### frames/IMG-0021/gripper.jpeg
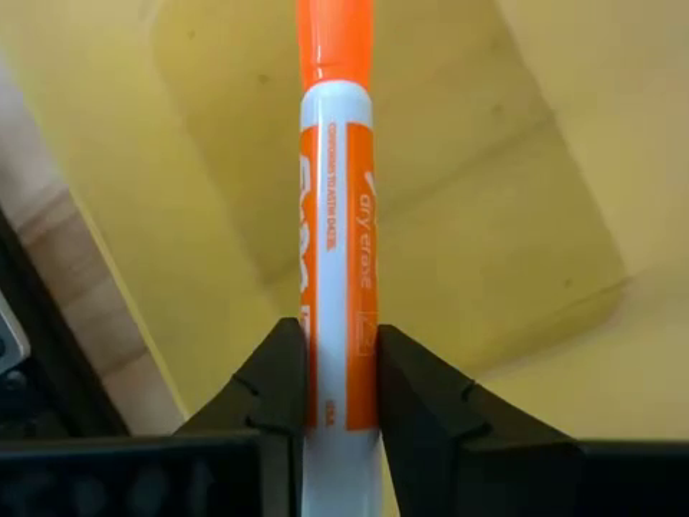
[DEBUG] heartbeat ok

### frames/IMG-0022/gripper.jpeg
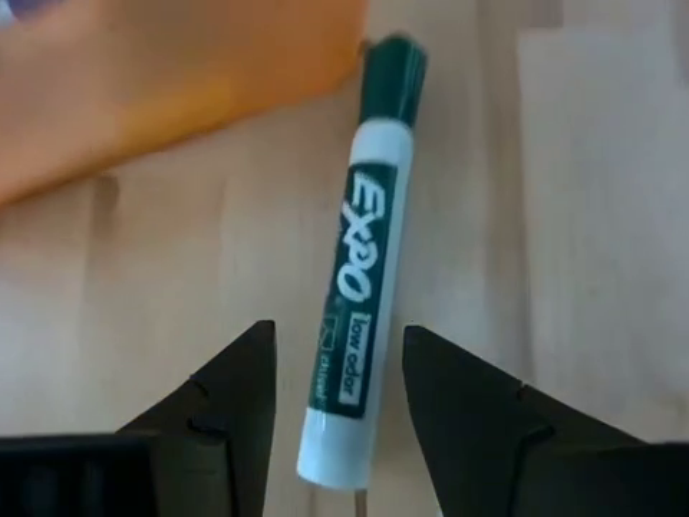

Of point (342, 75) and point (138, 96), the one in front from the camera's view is point (138, 96).
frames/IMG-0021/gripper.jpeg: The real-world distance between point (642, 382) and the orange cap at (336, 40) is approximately 0.144 m.
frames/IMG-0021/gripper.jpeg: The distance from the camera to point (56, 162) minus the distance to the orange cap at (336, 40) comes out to 0.072 m.
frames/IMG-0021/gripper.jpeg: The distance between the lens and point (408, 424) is 0.075 m.
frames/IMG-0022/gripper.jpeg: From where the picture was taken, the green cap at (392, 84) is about 0.131 m away.
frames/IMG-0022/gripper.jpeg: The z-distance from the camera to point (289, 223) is 0.139 m.
